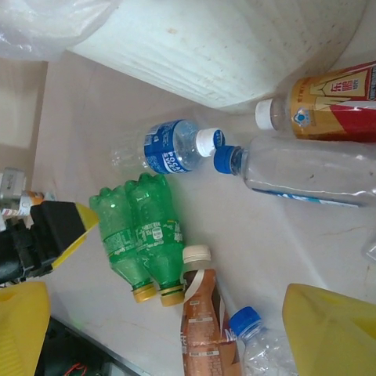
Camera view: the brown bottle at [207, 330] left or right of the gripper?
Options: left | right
right
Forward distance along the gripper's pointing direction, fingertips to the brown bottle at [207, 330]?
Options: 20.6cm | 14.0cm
14.0cm
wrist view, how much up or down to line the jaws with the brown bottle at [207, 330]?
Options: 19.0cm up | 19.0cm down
19.0cm down
